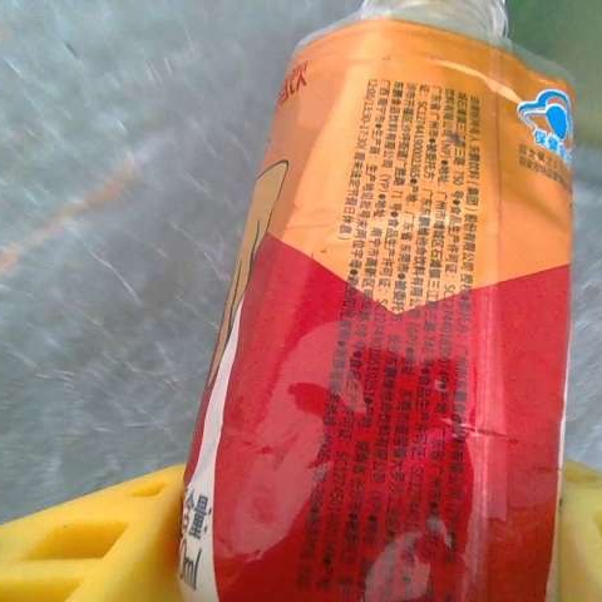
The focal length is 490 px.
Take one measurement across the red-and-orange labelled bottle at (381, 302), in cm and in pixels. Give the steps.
Real size: about 5.3 cm
Edge pixels: (229, 296), (570, 310)
Apparent size = sqrt((570 - 229)^2 + (310 - 296)^2) = 341 px
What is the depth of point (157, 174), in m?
0.193
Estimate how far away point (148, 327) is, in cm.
17.6
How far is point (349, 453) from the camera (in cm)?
6.4
